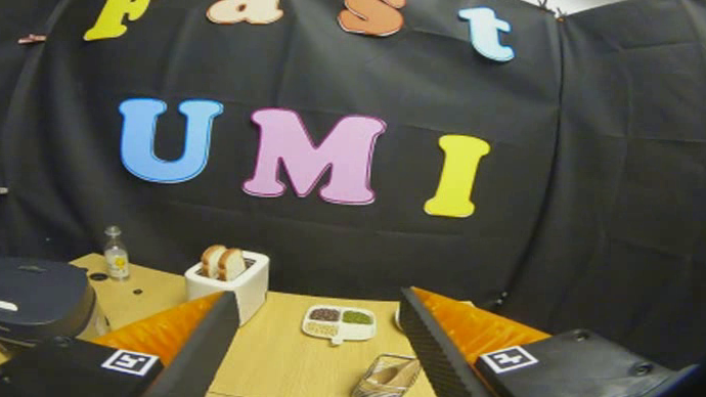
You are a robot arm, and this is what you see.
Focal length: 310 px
Q: From where this photo was taken, how far away is the point at x=190, y=379? I need it in m.
A: About 0.069 metres.
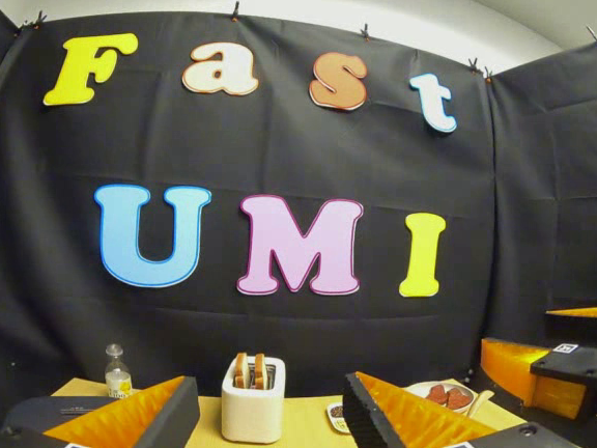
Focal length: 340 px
Q: From where this photo was taken, how far away is the point at x=288, y=1? I need it in m.
A: About 1.052 metres.
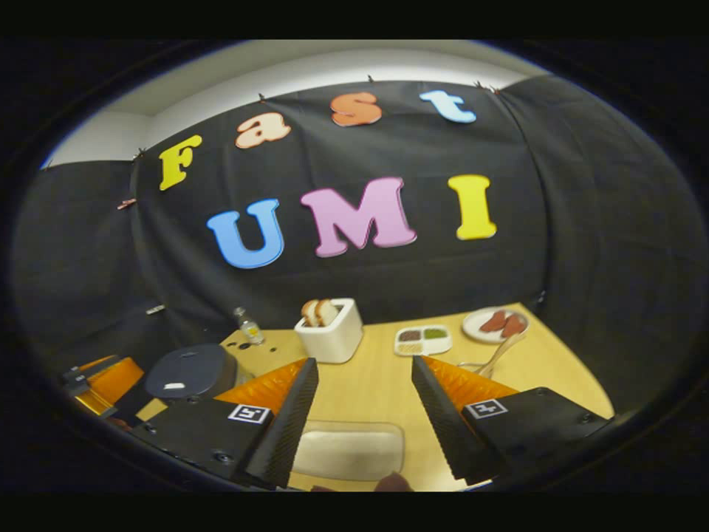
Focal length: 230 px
Q: From where this photo was taken, how far away is the point at x=382, y=137? I need it in m.
A: About 0.621 metres.
